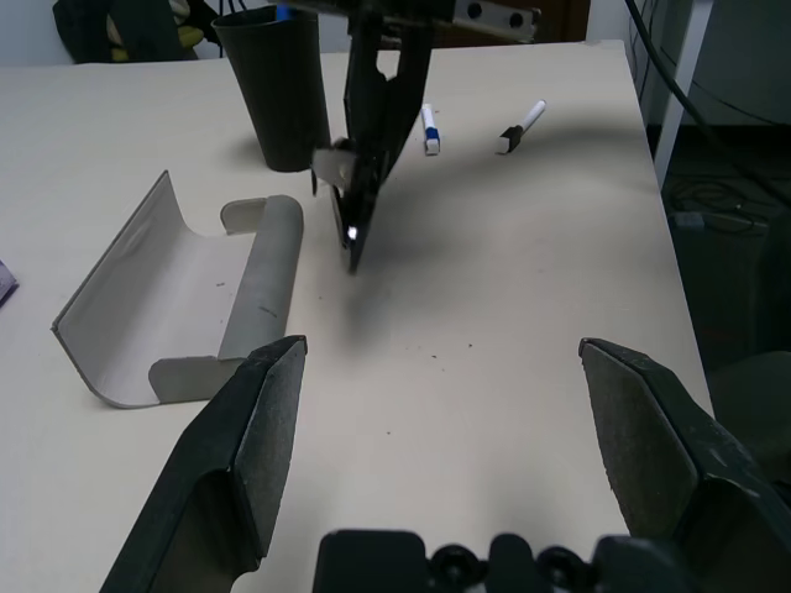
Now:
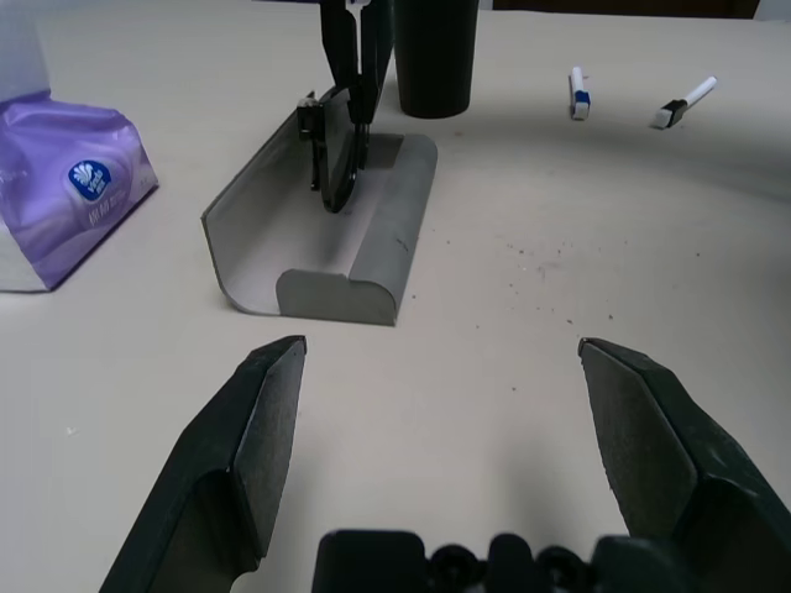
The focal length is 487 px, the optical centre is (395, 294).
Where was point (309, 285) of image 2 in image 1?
[181, 372]
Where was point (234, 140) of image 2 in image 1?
[97, 221]
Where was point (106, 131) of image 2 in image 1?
out of view
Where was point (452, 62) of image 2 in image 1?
[306, 118]
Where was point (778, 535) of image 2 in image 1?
on the gripper
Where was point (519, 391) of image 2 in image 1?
[395, 435]
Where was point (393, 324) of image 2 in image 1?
hidden
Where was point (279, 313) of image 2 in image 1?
[158, 402]
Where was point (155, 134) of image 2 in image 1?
[7, 226]
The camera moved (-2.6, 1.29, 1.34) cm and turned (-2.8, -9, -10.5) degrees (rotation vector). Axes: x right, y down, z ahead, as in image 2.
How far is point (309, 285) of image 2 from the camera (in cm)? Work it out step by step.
In image 1: (181, 372)
Lens distortion: small
Without the rotation = (181, 372) rotated by (2.8, 9, 10.5) degrees = (260, 313)
Disparity in x = 260 - 309 = -49 px
Pixels from centre = 260 - 395 = -135 px
Depth = (focal length * move right - pixels from centre * move ahead) / disparity = (487 * (-2.6) - (-135) * 1.34) / (-49) = (-1266.2 - (-180.9)) / (-49) = -1085.3 / (-49) = 22.1 cm
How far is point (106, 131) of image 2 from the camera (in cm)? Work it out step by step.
In image 1: out of view, so can't triangulate
Depth: about 29.0 cm
